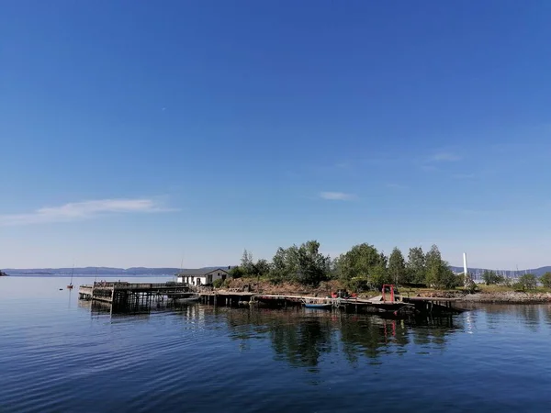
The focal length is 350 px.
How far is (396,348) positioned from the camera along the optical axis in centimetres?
3984

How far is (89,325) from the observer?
185 ft

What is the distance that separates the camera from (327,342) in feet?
139

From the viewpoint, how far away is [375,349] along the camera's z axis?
39.4m

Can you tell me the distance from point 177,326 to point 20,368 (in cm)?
2617

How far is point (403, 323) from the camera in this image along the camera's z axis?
59.6m

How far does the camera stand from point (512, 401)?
2406 cm

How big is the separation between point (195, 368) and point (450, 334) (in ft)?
121

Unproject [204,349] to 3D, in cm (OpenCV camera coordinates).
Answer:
(-806, 1617, 3906)

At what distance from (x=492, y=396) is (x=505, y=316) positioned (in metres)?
56.1

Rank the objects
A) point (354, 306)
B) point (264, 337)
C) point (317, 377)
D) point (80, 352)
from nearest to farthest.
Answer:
point (317, 377), point (80, 352), point (264, 337), point (354, 306)

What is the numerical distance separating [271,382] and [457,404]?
13430 millimetres

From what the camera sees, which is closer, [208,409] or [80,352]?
[208,409]

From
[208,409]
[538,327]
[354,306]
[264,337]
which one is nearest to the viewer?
[208,409]

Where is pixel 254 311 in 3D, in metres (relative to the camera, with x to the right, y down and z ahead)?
(-4.63, 23.58, 77.38)

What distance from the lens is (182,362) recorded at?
3316 cm

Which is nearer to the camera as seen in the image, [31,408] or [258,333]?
[31,408]

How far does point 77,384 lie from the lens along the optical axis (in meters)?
26.7

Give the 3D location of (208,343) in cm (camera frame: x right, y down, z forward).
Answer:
(-823, 1674, 4206)

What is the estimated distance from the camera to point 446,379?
28.5 meters

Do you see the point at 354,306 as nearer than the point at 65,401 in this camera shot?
No

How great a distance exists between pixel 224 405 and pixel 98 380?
1177cm

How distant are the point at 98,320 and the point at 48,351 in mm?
25349
